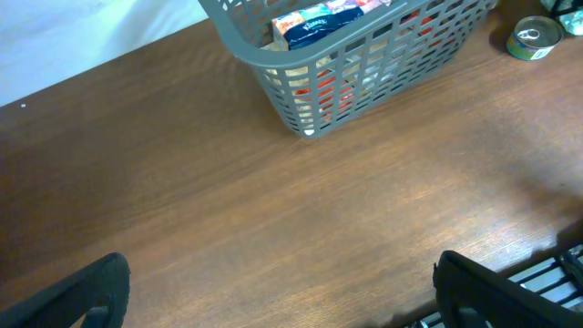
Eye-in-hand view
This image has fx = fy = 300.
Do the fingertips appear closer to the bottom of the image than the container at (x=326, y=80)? yes
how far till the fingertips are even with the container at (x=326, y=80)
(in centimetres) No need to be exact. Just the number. 32
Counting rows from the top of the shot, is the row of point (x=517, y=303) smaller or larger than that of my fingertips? larger
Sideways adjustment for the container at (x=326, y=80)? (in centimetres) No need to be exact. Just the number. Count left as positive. -4
